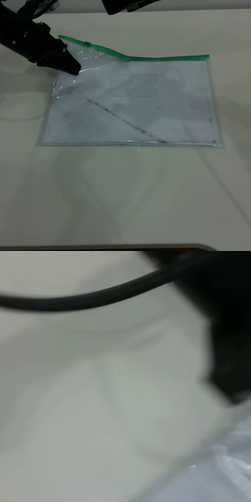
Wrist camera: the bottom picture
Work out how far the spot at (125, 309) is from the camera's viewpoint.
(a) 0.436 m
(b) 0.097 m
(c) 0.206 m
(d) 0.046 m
a
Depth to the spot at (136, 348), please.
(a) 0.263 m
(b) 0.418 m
b
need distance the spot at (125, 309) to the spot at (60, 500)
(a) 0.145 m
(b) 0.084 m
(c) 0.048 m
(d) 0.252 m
a
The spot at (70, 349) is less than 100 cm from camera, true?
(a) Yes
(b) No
a
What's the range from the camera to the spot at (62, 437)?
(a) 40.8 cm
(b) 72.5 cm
a
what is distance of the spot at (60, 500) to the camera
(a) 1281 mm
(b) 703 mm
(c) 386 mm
c
